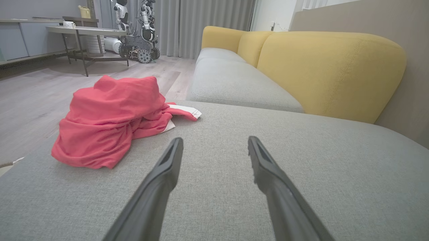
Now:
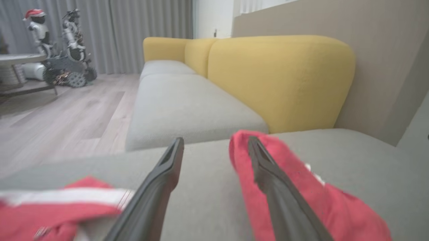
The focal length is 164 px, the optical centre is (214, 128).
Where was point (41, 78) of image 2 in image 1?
[117, 51]
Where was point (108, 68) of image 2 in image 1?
[169, 51]
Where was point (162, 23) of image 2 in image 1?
[223, 14]
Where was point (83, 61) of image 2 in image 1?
[151, 42]
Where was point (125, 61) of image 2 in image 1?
[184, 46]
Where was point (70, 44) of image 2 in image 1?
[144, 25]
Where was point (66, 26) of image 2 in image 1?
[144, 9]
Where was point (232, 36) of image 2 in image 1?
[289, 30]
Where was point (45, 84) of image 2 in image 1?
[120, 56]
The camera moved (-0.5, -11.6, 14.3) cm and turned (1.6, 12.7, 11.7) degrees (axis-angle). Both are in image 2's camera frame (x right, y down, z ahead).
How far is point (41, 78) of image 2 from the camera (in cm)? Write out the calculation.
Match in image 1: (117, 51)
Lens distortion: too large to triangulate
Depth by eye ≈ 219.1 cm
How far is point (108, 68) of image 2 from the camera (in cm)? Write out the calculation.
Match in image 1: (169, 51)
Lens distortion: small
With the camera's turn undone = (169, 51) rotated by (-1.6, -12.7, -11.7) degrees = (111, 64)
Disparity in y = 64 - 68 = -4 px, too small to triangulate
Depth by eye ≈ 303.2 cm
